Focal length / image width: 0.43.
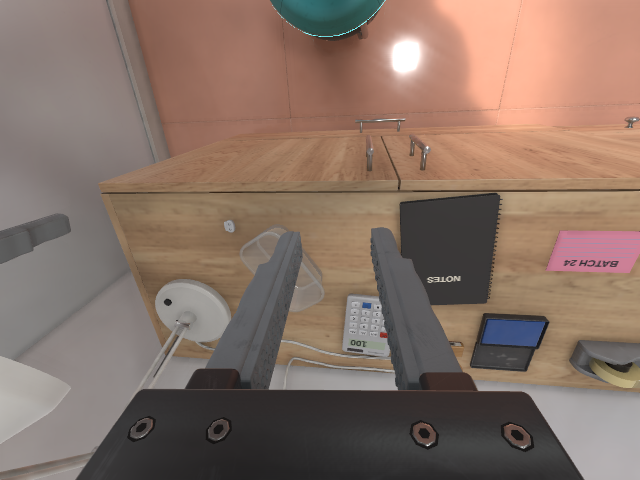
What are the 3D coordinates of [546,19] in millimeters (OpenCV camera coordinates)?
(748, -728, 957)

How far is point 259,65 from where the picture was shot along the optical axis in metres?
1.125

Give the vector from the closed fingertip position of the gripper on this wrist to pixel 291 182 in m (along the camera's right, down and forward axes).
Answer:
(-0.058, -0.099, 0.323)

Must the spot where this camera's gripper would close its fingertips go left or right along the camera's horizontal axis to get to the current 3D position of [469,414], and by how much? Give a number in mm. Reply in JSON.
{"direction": "right", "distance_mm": 18}

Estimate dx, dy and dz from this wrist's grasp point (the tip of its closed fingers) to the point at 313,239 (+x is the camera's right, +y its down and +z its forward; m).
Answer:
(-0.021, -0.003, 0.365)

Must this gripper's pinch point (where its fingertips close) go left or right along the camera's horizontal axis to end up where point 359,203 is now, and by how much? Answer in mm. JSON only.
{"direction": "right", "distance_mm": 58}

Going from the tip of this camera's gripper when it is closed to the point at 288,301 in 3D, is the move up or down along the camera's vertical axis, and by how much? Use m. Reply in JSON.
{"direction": "down", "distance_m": 0.025}

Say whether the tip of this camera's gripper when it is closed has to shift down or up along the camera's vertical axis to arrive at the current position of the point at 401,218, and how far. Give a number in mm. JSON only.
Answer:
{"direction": "up", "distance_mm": 37}

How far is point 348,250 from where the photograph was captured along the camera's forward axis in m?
0.534

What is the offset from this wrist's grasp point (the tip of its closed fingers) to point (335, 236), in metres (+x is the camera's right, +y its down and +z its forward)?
(0.019, -0.008, 0.356)

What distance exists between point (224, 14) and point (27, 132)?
0.750 m

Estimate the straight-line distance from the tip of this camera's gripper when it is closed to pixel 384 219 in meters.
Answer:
0.347

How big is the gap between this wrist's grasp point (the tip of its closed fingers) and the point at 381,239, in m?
0.031

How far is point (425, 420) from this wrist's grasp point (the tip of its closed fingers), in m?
0.120

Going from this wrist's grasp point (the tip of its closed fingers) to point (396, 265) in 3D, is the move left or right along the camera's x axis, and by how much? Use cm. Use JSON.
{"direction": "right", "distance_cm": 2.3}

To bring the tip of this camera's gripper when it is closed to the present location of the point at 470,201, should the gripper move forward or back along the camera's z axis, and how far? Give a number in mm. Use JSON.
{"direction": "forward", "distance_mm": 285}

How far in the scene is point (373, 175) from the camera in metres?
0.499

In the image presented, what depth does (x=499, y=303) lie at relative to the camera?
1.783ft

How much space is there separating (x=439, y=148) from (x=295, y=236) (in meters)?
0.647

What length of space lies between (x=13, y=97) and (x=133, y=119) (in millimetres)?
411
